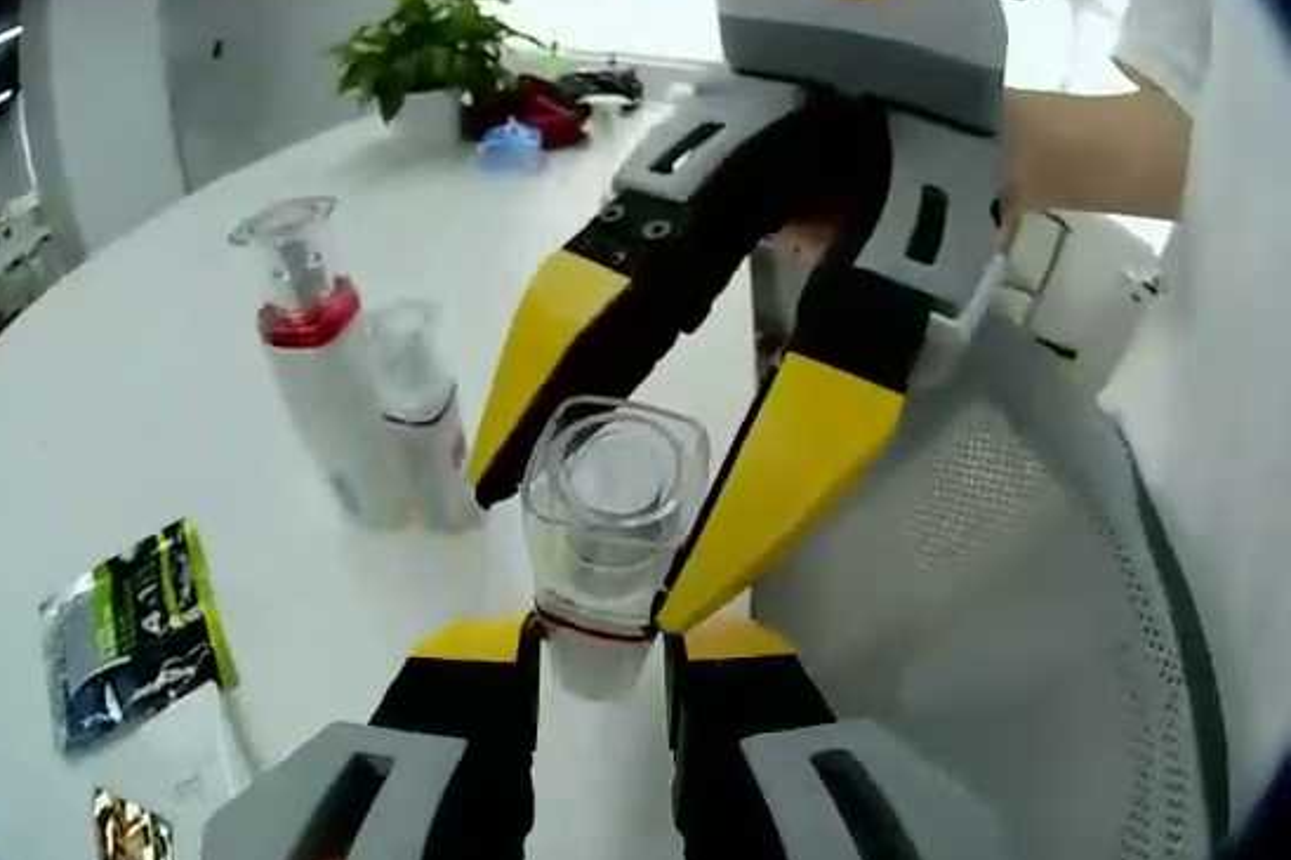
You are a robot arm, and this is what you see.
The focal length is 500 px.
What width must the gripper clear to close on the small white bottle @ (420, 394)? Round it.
3 cm
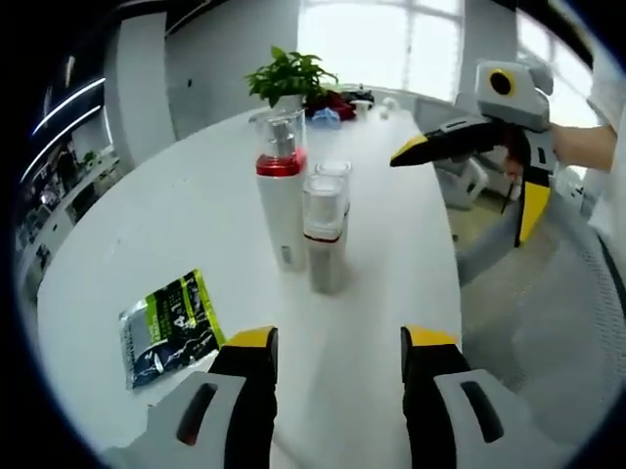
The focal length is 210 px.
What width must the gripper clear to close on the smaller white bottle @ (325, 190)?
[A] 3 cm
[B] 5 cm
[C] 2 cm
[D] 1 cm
A
